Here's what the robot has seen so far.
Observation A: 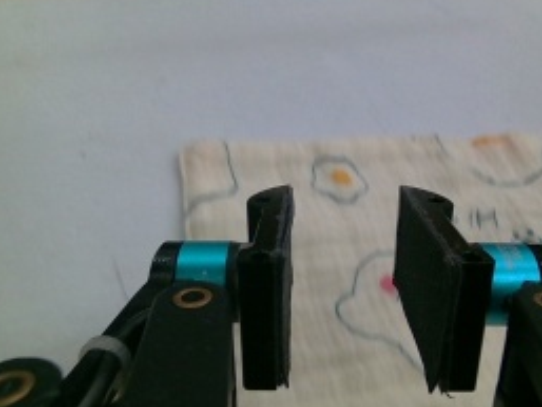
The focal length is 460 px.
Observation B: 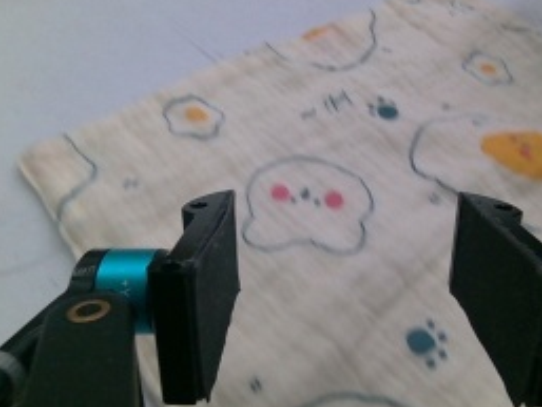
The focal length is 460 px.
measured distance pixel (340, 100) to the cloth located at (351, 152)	36mm
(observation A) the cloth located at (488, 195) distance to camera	225mm
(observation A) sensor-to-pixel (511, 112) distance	273mm
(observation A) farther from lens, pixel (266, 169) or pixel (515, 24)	Pixel (515, 24)
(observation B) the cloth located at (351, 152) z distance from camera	209mm
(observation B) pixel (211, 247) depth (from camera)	85mm
